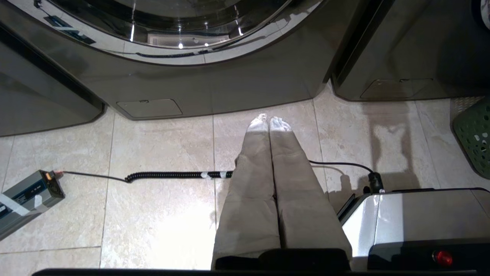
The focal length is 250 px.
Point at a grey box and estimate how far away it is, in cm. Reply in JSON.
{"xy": [27, 195], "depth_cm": 74.0}
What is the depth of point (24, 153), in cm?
82.2
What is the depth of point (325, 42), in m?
0.555
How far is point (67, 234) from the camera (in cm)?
73.7
